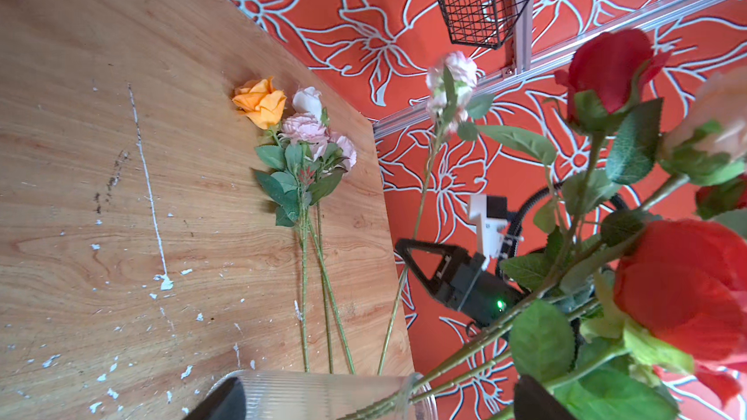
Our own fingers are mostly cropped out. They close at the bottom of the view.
How far ahead, along the approach direction, is the pink flower at <301, 127> from the gripper fingers? I need it in m. Just the number.
0.372

sideways offset the pink flower at <301, 127> vs gripper
I need it in m. Just the number. Count left as positive.
0.102

How should the TCP move vertically in its camera image, up or down, to point straight at the pink flower at <301, 127>?
up

